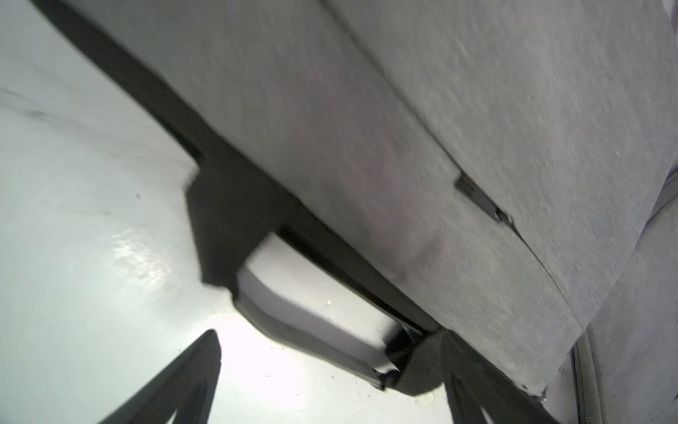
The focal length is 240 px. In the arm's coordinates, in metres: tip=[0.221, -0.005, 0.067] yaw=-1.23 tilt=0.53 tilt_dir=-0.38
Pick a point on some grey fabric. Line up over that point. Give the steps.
Grey fabric: at (540, 86)
Going straight down, the gripper lands at: (304, 292)
Gap right in the image ≈ 0.118 m
Gap up in the image ≈ 0.110 m
Image right, in the arm's axes = (cos(yaw), sin(yaw)) = (cos(-1.23), sin(-1.23)) = (0.334, -0.942)
Image up, in the arm's axes = (-sin(yaw), cos(yaw)) = (0.942, 0.334)
Move = gap right × image right + gap up × image up = 0.118 × (0.334, -0.942) + 0.110 × (0.942, 0.334) = (0.143, -0.074) m
Target = tip + move = (0.221, -0.005) + (0.143, -0.074) = (0.364, -0.079) m
Distance to move = √(0.143² + (-0.074)²) = 0.161 m
Already lined up (within 0.02 m)? 0.161 ≥ 0.02, so no
